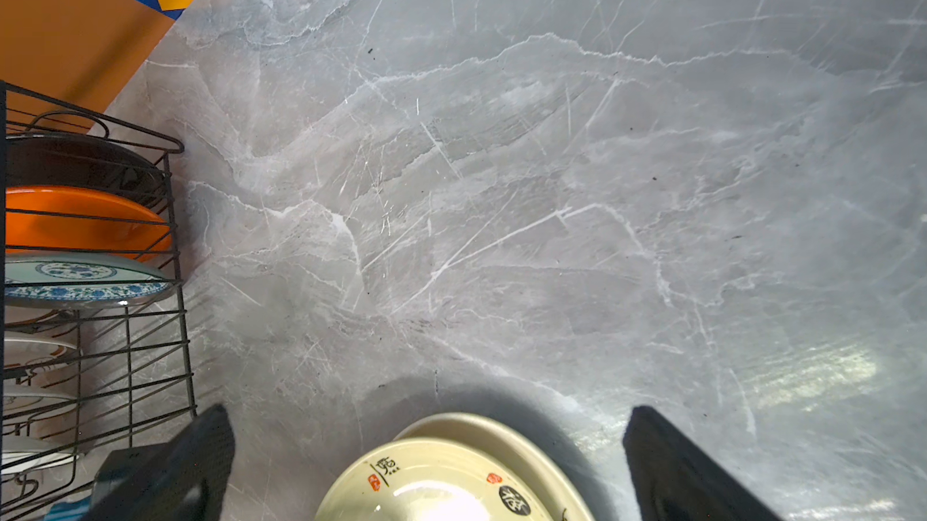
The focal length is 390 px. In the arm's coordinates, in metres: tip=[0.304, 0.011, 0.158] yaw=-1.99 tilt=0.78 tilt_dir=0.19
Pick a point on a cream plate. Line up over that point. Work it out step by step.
Cream plate: pixel (426, 502)
Where the gripper would land: (557, 334)
Gap right in the picture ≈ -0.078 m
Gap up in the picture ≈ -0.095 m
Picture right, in the arm's axes = (cos(yaw), sin(yaw)) = (cos(-1.99), sin(-1.99)) = (-0.407, -0.913)
Picture up, in the arm's axes = (-sin(yaw), cos(yaw)) = (0.913, -0.407)
Move = gap right × picture right + gap up × picture up = -0.078 × (-0.407, -0.913) + (-0.095) × (0.913, -0.407) = (-0.055, 0.110) m
Target = tip + move = (0.304, 0.011) + (-0.055, 0.110) = (0.249, 0.121) m
Distance to move = √((-0.055)² + 0.110²) = 0.123 m
Lined up before moving (within 0.02 m)? 0.123 ≥ 0.02, so no
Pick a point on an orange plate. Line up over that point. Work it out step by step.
Orange plate: pixel (99, 205)
Where the gripper would land: (557, 334)
Gap right in the picture ≈ -0.353 m
Gap up in the picture ≈ 0.084 m
Picture right, in the arm's axes = (cos(yaw), sin(yaw)) = (cos(-1.99), sin(-1.99)) = (-0.407, -0.913)
Picture up, in the arm's axes = (-sin(yaw), cos(yaw)) = (0.913, -0.407)
Move = gap right × picture right + gap up × picture up = -0.353 × (-0.407, -0.913) + 0.084 × (0.913, -0.407) = (0.220, 0.288) m
Target = tip + move = (0.304, 0.011) + (0.220, 0.288) = (0.524, 0.299) m
Distance to move = √(0.220² + 0.288²) = 0.362 m
Lined up before moving (within 0.02 m)? 0.362 ≥ 0.02, so no
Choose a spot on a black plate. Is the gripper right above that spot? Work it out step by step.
Black plate: pixel (49, 159)
Where the gripper would land: (557, 334)
Gap right in the picture ≈ -0.378 m
Gap up in the picture ≈ 0.118 m
Picture right, in the arm's axes = (cos(yaw), sin(yaw)) = (cos(-1.99), sin(-1.99)) = (-0.407, -0.913)
Picture up, in the arm's axes = (-sin(yaw), cos(yaw)) = (0.913, -0.407)
Move = gap right × picture right + gap up × picture up = -0.378 × (-0.407, -0.913) + 0.118 × (0.913, -0.407) = (0.262, 0.297) m
Target = tip + move = (0.304, 0.011) + (0.262, 0.297) = (0.566, 0.308) m
Distance to move = √(0.262² + 0.297²) = 0.396 m
Lined up (within 0.02 m)? 0.396 ≥ 0.02, so no
